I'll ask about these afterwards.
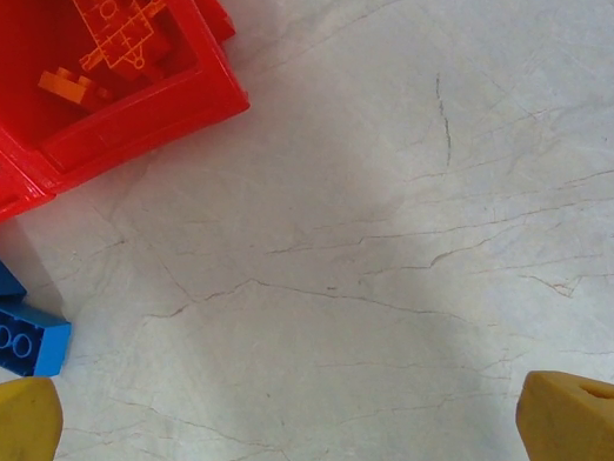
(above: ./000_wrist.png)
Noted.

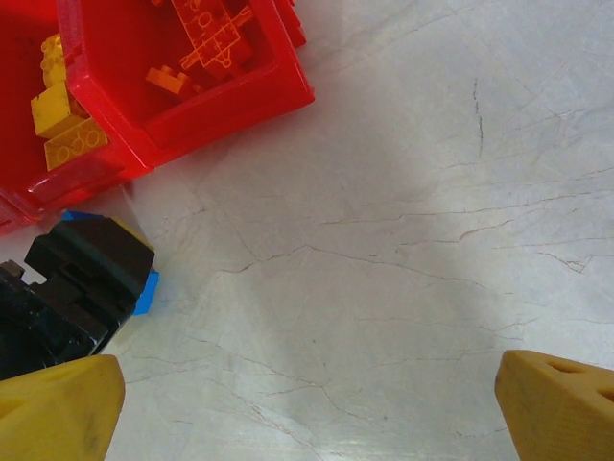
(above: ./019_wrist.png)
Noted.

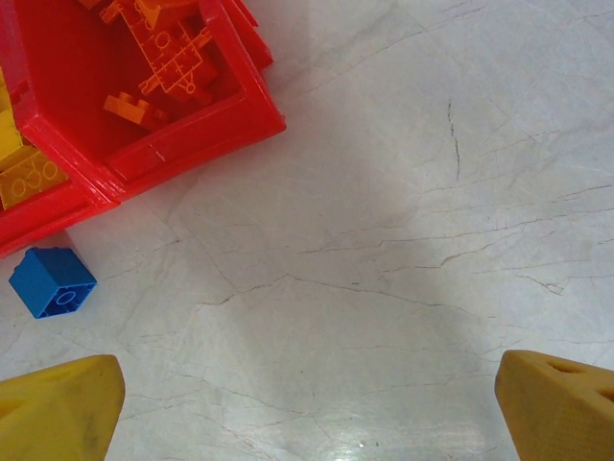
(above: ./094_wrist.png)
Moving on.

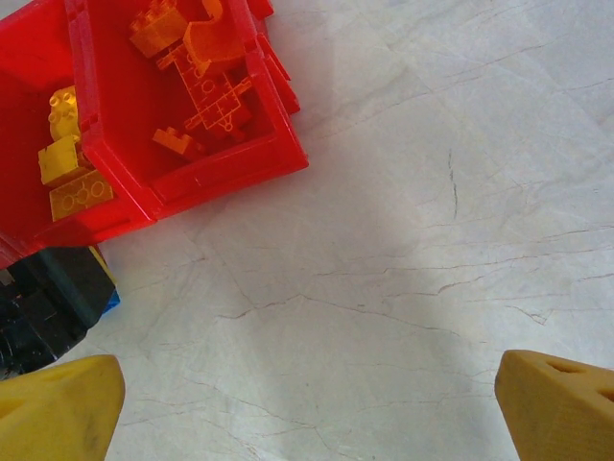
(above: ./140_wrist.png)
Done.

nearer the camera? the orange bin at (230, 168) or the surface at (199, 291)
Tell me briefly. The orange bin at (230, 168).
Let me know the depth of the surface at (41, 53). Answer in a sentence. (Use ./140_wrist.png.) The camera is 0.311 meters from the surface at (41, 53).
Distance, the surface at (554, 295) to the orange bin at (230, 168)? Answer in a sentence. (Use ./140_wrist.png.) They're about 0.206 meters apart.
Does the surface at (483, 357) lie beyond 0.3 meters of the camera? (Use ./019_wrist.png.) no
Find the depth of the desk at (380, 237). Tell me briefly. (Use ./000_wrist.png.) Looks like 0.226 meters.
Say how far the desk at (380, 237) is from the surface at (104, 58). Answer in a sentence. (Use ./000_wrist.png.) The distance is about 0.173 meters.
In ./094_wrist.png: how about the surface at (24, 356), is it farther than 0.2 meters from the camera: yes
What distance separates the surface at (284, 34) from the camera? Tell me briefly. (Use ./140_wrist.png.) 0.296 meters, roughly.
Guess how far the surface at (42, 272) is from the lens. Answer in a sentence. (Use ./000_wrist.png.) That's 0.277 meters.
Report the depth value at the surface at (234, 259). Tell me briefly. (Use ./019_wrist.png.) Depth: 0.259 meters.
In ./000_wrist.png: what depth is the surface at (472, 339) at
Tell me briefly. Somewhere near 0.213 meters.
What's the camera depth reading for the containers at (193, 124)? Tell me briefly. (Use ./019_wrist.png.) 0.226 meters from the camera.
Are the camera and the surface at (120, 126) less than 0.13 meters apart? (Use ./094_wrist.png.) no
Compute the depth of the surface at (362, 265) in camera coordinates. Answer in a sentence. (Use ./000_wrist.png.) It's roughly 0.227 meters from the lens.
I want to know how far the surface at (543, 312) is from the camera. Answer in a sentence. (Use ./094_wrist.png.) It's roughly 0.191 meters from the lens.
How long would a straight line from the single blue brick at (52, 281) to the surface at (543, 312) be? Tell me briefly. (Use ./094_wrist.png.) Close to 0.298 meters.
